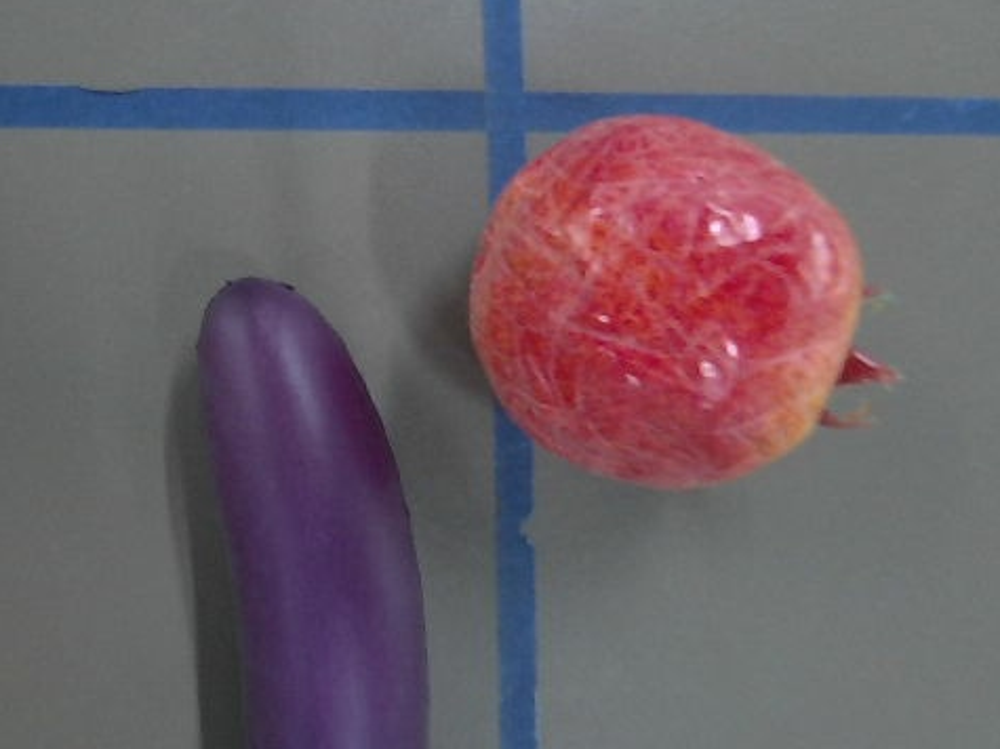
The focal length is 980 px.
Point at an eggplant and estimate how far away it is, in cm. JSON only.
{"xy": [304, 459], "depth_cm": 20.4}
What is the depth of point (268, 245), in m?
0.236
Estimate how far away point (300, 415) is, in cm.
20.4
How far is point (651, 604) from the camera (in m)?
0.249
